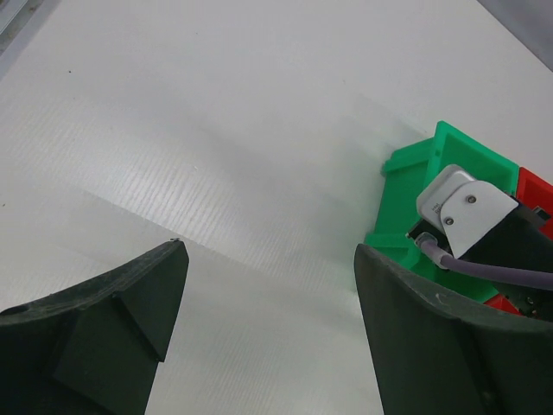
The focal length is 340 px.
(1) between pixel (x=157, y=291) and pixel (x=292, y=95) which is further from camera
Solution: pixel (x=292, y=95)
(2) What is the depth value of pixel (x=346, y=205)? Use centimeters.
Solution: 36.8 centimetres
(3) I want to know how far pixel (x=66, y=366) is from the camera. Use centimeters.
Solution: 6.7 centimetres
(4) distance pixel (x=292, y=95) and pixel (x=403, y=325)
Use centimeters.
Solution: 31.0 centimetres
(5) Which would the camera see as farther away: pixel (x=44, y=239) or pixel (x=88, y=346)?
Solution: pixel (x=44, y=239)
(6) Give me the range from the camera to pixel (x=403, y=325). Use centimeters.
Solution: 8.9 centimetres
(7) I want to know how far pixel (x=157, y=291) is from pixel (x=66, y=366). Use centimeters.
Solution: 4.7 centimetres
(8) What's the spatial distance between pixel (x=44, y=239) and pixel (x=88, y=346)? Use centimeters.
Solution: 24.0 centimetres
